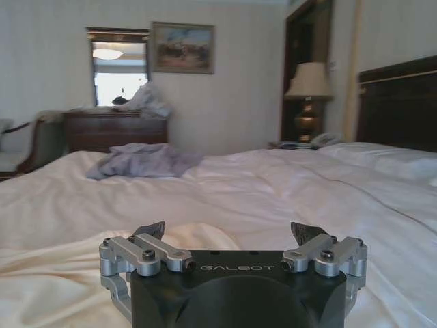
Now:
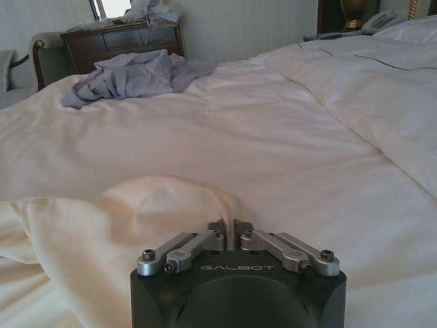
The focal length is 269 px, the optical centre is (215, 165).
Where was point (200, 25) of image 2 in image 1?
[184, 121]
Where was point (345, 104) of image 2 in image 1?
[293, 197]
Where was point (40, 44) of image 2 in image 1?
[43, 119]
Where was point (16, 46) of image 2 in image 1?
[15, 116]
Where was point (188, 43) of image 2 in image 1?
[172, 133]
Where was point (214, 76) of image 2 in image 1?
[203, 167]
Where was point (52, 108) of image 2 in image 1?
[74, 177]
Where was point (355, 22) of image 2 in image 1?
[307, 136]
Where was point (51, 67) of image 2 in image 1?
[47, 139]
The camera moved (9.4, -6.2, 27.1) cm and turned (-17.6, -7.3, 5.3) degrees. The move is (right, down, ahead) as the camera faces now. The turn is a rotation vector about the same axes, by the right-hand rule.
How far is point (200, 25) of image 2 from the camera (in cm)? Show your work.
In image 1: (184, 121)
Lens distortion: small
Without the rotation = (184, 121) rotated by (17.6, 7.3, -5.3) degrees = (209, 31)
Disparity in x = 209 - 200 = 9 px, too small to triangulate
Estimated depth ≈ 292.6 cm
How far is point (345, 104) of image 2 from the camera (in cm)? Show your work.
In image 1: (293, 197)
Lens distortion: small
Without the rotation = (293, 197) rotated by (17.6, 7.3, -5.3) degrees = (332, 104)
Disparity in x = 332 - 345 = -13 px
Pixels from centre = 332 - 215 = 117 px
Depth = (focal length × move right - pixels from centre × move ahead) / disparity = (269 × 9.4 - 117 × 27.1) / (-13) = (2528.6 - 3170.7) / (-13) = -642.1 / (-13) = 49.4 cm
